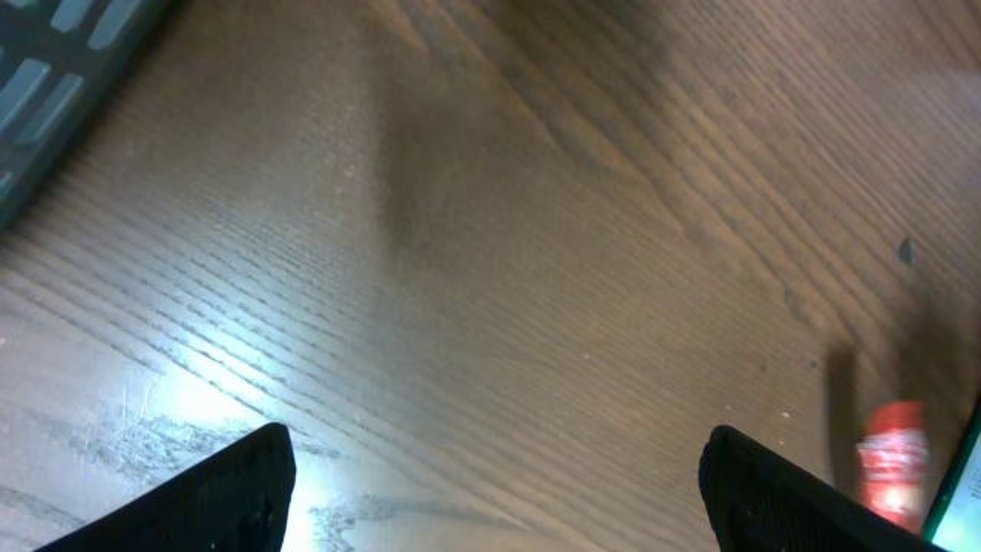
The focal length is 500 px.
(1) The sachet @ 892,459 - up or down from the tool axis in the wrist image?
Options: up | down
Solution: down
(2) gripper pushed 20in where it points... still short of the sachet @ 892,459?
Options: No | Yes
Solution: No
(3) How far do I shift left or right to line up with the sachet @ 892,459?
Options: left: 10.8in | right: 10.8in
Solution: right: 10.8in
